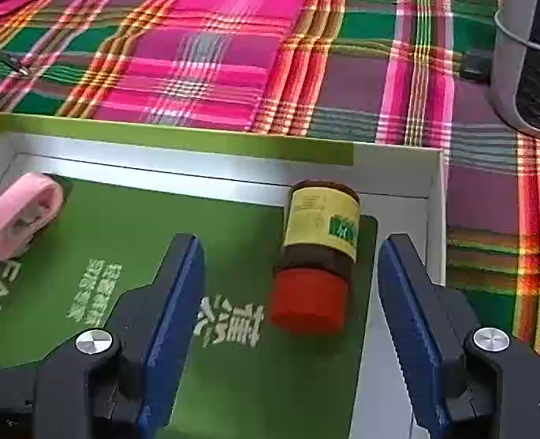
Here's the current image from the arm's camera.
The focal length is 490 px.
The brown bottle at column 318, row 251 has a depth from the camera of 0.175 meters.
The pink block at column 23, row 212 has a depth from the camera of 0.221 meters.
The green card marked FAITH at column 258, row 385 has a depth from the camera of 0.182 meters.
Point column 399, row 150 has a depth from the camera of 0.191 meters.
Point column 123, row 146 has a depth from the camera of 0.232 meters.
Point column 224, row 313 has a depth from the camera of 0.199 meters.
